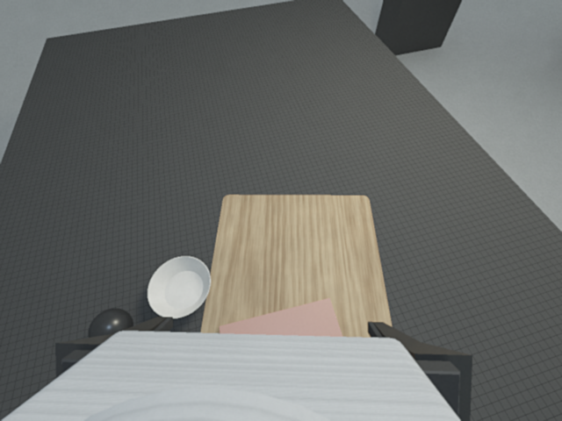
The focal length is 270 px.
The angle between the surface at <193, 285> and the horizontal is 0°.
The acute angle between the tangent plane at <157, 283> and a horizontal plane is 53°.
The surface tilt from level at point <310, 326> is 0°.
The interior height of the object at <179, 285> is 2.2 cm.
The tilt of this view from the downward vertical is 32°.
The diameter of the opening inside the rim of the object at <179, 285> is 9.7 cm.
